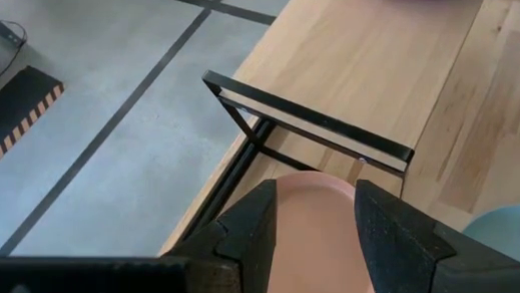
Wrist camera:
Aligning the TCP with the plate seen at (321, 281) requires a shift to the right.
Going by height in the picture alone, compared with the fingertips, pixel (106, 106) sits higher.
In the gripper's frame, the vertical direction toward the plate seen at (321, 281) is down.
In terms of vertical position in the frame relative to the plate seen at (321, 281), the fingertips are further up.
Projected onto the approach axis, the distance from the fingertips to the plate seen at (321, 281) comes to 19.2 cm.
